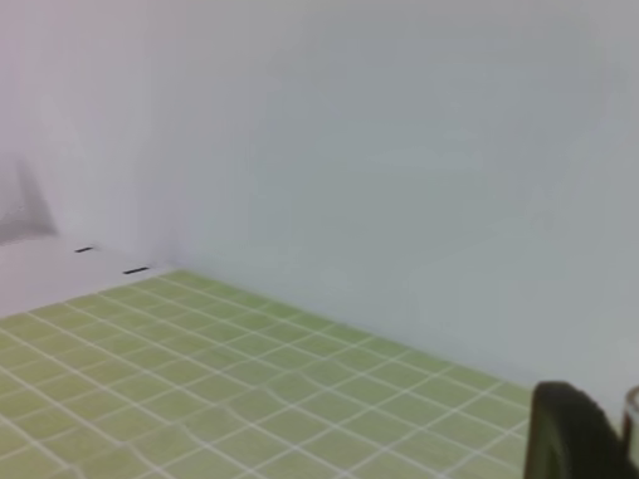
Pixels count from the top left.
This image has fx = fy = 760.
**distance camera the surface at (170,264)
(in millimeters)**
962mm

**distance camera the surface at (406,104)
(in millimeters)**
642mm

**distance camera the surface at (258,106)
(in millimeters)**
780mm

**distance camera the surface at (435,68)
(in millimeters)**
614mm

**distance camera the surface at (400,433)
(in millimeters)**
532mm

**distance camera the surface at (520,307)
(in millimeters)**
602mm

